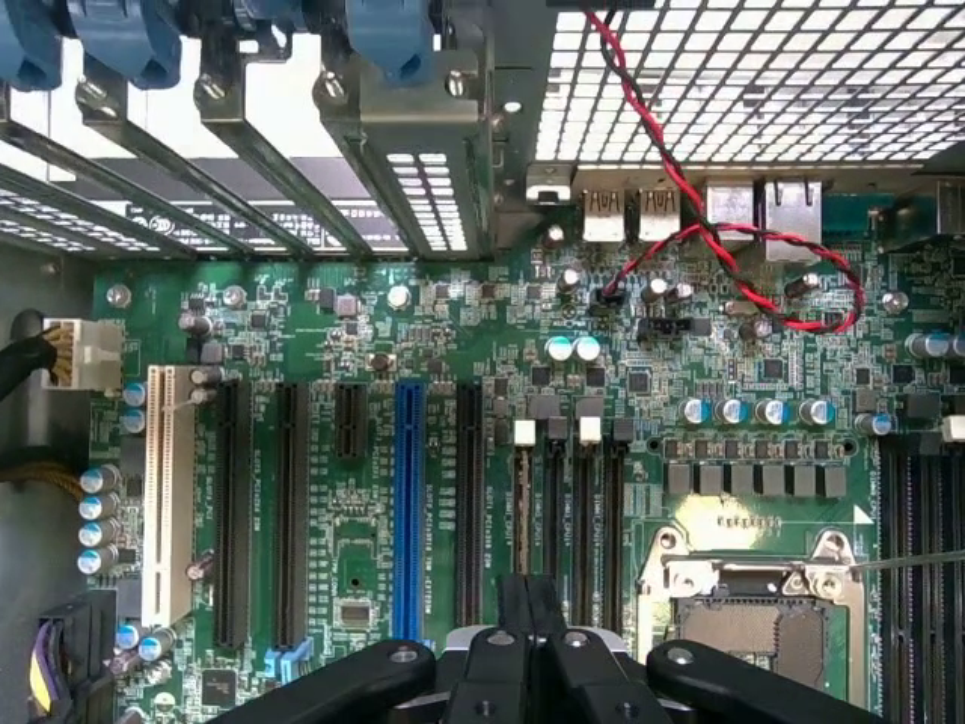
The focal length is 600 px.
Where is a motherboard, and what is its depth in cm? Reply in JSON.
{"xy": [377, 438], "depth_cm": 20.8}
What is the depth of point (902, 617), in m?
0.197
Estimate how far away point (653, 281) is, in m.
0.195
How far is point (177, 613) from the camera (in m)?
0.198
